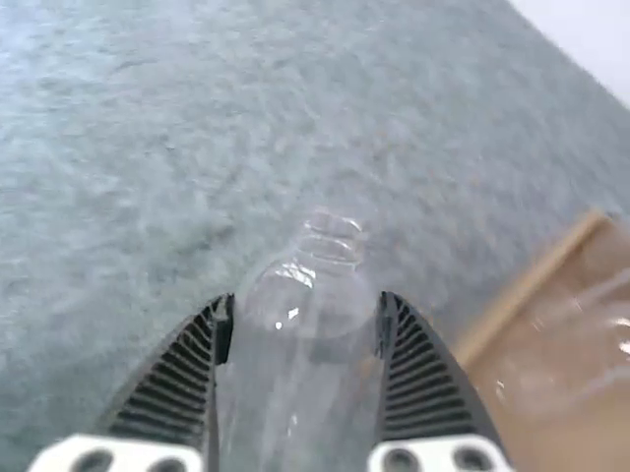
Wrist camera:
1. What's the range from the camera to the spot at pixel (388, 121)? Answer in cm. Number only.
32.6
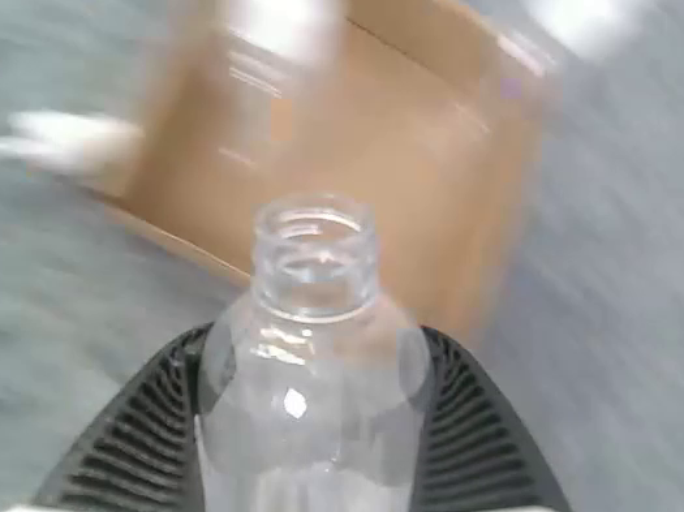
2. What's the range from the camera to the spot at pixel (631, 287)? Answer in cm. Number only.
32.9
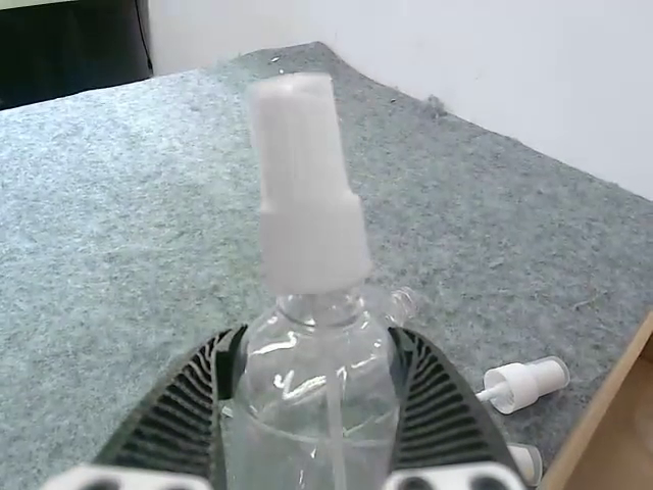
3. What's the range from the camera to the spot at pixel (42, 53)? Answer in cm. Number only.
106.8
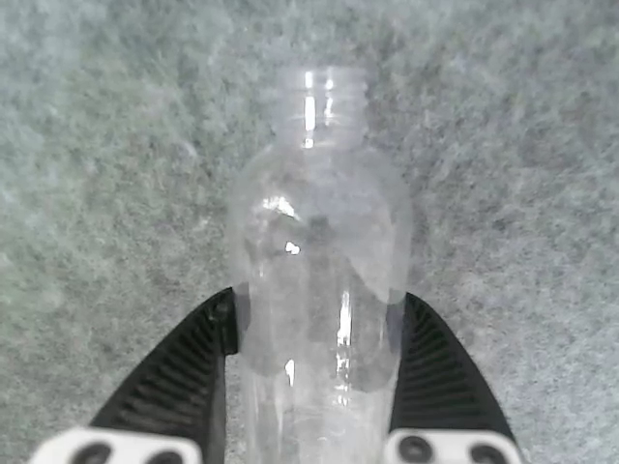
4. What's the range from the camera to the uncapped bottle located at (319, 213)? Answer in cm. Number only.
12.2
